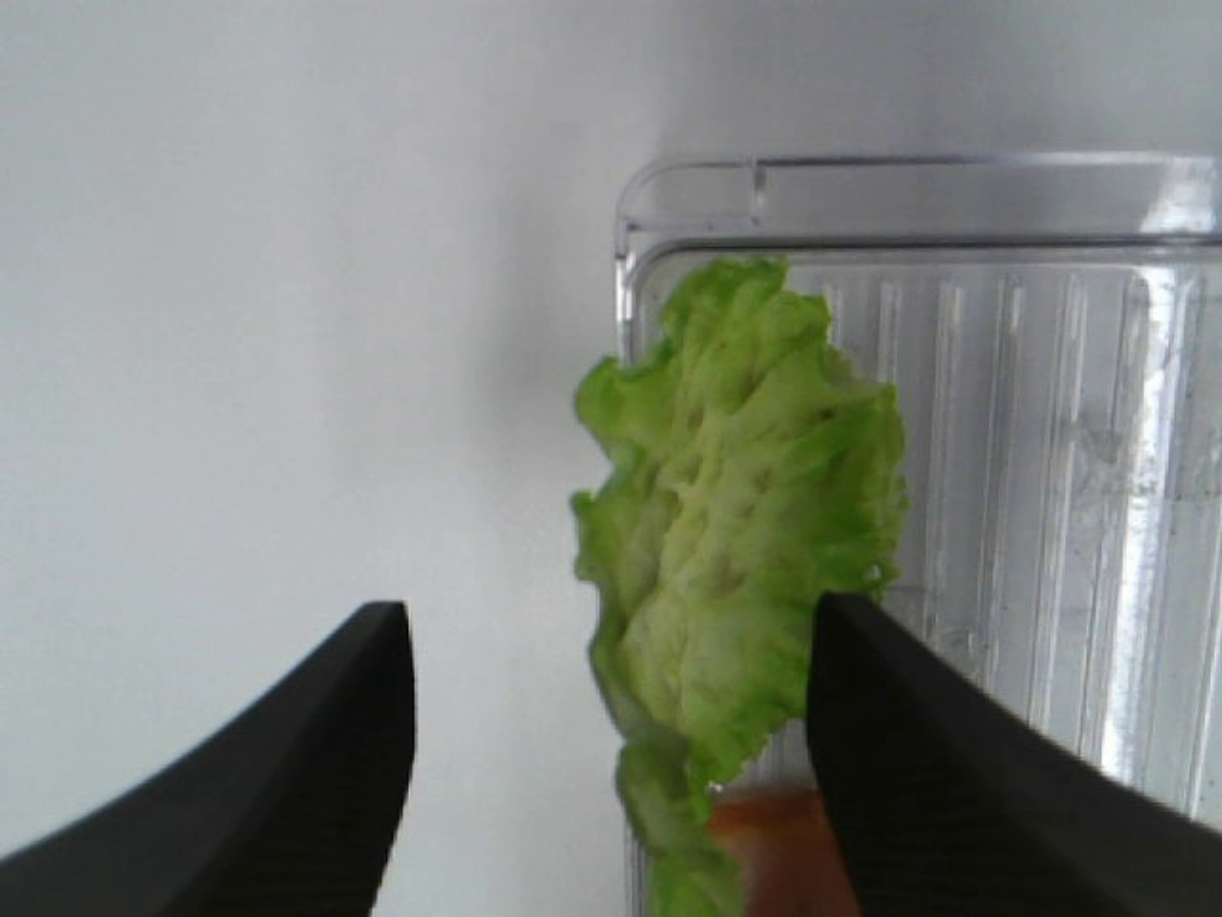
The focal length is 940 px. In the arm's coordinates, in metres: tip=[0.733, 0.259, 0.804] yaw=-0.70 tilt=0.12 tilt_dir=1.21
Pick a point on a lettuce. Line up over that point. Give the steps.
Lettuce: at (749, 501)
Spot straight below the gripper: (607, 664)
Error right in the picture ≈ 0.024 m
Error up in the picture ≈ 0.004 m
Picture right, in the arm's axes = (cos(yaw), sin(yaw)) = (cos(-0.70), sin(-0.70)) = (0.765, -0.644)
Picture up, in the arm's axes = (-sin(yaw), cos(yaw)) = (0.644, 0.765)
Move = error right × picture right + error up × picture up = 0.024 × (0.765, -0.644) + 0.004 × (0.644, 0.765) = (0.021, -0.012) m
Goal = tip + move = (0.733, 0.259) + (0.021, -0.012) = (0.754, 0.247) m
Length of the move = √(0.021² + (-0.012)²) = 0.024 m
Lined up before moving (within 0.02 m)? 0.024 ≥ 0.02, so no
